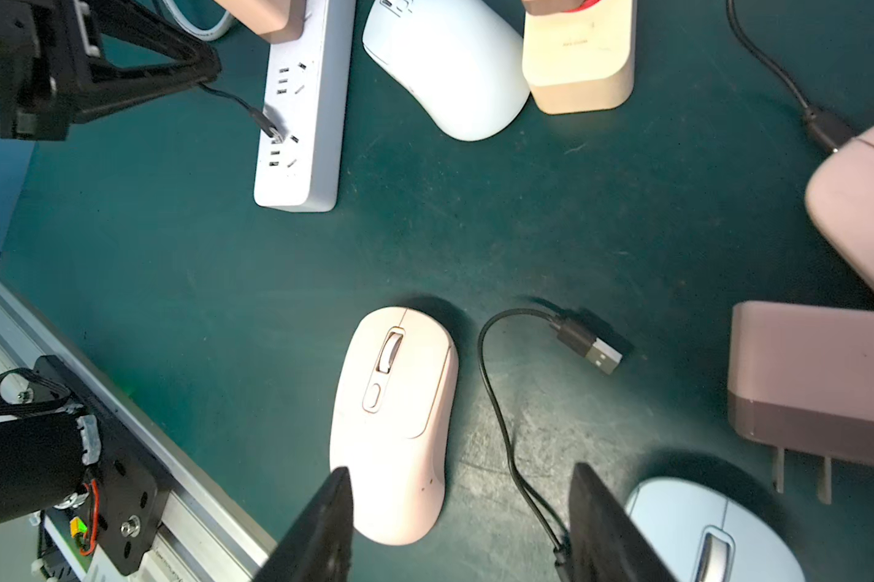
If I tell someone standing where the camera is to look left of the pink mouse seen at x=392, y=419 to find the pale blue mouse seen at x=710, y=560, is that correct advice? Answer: No.
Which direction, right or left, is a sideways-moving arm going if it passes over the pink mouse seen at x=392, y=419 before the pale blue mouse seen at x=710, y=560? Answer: Right.
